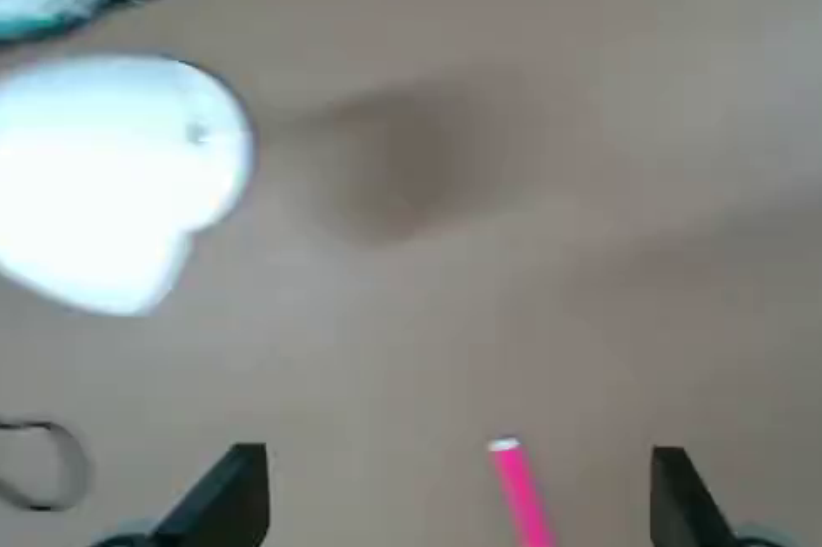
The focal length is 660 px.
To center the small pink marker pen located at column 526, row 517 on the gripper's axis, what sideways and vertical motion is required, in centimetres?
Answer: right 2.5 cm / down 21.8 cm
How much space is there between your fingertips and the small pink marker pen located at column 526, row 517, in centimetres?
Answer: around 41.4 cm
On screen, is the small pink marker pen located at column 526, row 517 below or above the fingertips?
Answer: below
